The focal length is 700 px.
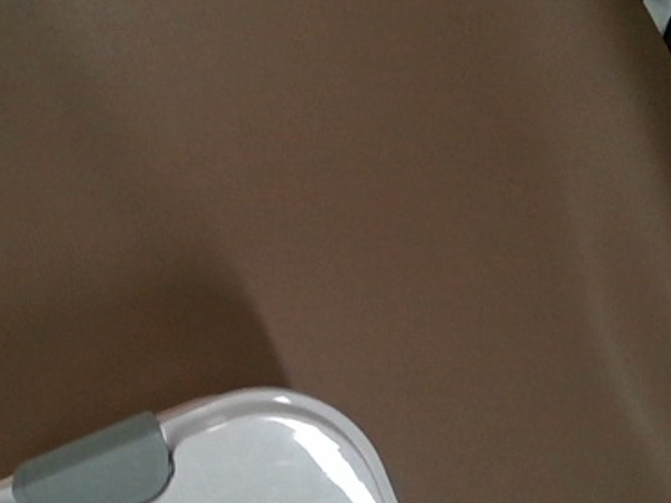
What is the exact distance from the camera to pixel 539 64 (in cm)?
50.1

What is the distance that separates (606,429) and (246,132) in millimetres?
328

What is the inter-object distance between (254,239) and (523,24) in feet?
0.776

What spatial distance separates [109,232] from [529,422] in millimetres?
314

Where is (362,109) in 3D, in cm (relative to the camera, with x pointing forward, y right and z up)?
(47.2, 1.7, 9.3)

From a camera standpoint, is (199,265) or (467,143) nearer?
(199,265)

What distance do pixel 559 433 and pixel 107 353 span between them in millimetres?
318

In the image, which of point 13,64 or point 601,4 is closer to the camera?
point 13,64

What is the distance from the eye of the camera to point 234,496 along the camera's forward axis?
0.299 meters

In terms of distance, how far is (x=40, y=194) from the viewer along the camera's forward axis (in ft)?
1.393

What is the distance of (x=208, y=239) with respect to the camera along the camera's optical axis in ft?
1.470

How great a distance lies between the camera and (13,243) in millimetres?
421

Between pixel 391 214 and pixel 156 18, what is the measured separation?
19.6cm

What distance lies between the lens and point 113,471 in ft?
0.926

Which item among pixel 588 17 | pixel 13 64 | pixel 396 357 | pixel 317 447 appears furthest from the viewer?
pixel 588 17

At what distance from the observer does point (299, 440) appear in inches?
12.00

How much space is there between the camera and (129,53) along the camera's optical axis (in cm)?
43.8

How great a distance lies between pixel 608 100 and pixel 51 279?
0.396 metres

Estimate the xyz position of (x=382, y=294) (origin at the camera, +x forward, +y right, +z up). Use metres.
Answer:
(0.474, 0.031, -0.029)

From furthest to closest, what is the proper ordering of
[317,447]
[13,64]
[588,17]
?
[588,17] → [13,64] → [317,447]

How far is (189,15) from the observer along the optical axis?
44.6 cm

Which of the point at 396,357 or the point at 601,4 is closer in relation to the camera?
the point at 396,357

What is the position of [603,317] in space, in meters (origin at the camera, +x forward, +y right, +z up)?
(0.510, 0.188, -0.047)
